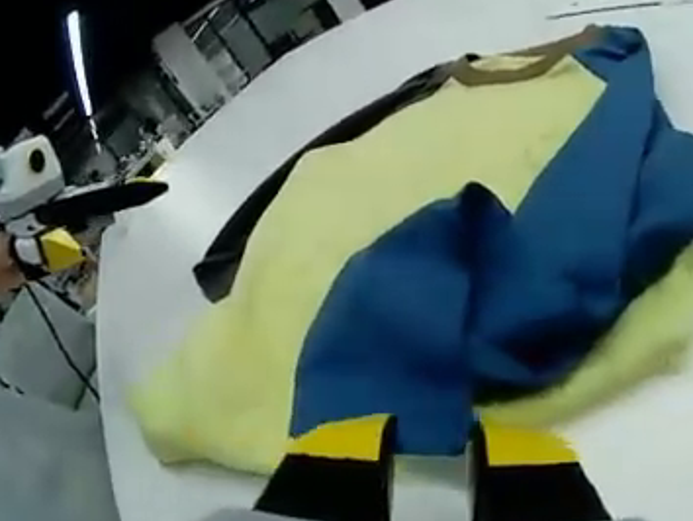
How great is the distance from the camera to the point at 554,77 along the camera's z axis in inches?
9.04

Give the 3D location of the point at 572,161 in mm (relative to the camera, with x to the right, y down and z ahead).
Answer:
(92, -40, 149)

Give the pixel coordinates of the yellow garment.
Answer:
(363, 237)

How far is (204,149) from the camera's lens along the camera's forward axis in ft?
3.097

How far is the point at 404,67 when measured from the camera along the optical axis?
0.448 metres

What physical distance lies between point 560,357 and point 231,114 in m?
1.144

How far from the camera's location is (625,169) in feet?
0.415

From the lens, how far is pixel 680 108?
152 mm

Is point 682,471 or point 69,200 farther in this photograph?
point 69,200

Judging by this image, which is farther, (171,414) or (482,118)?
(482,118)

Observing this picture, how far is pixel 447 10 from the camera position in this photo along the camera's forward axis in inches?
22.13

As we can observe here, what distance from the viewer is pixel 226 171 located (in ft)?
2.000

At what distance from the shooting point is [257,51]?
16.011 ft

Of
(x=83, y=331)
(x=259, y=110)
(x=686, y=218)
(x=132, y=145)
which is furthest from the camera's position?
(x=132, y=145)

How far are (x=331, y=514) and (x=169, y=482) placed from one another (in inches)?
7.16

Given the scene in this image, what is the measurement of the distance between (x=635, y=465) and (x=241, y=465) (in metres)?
0.144

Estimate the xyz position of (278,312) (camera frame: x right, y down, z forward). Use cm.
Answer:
(-3.3, 2.5, 19.7)

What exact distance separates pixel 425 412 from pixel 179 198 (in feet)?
2.295
